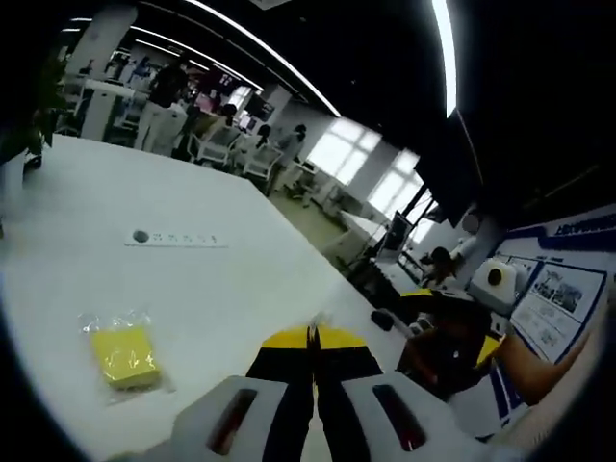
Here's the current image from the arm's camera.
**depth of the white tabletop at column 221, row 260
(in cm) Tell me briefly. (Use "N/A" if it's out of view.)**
47.7 cm.

